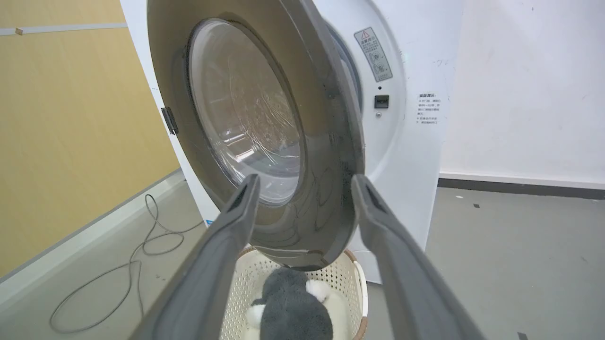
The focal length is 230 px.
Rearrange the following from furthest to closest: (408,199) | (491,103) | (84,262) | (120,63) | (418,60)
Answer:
1. (120,63)
2. (84,262)
3. (491,103)
4. (408,199)
5. (418,60)

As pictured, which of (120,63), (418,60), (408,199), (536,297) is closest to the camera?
(418,60)

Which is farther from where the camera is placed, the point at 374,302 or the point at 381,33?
the point at 374,302

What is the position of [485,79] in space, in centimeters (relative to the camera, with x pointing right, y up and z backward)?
(57.3, 28.0, -70.2)

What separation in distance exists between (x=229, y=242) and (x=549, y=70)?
3.238 feet

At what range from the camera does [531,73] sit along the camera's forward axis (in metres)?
0.654

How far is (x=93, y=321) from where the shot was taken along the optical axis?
1.987 feet

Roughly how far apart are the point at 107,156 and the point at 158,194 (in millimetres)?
299

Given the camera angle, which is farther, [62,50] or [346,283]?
[62,50]

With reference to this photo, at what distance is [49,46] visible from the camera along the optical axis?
2.348 ft

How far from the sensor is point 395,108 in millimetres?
374

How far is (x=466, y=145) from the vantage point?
80.9 cm

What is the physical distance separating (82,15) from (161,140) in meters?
0.553

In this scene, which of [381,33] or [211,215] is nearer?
[381,33]

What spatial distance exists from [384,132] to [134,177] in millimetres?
1107

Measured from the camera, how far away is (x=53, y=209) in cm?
79.0

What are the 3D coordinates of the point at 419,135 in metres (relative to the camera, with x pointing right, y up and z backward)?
(0.188, 0.053, -0.365)

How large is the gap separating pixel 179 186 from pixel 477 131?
1.363 meters

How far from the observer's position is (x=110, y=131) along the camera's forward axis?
3.048 ft

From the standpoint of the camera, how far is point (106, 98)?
901 millimetres

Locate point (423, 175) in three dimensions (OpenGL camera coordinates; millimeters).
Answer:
(210, -12, -396)

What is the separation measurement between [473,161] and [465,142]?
0.082 meters

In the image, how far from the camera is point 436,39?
0.981 feet
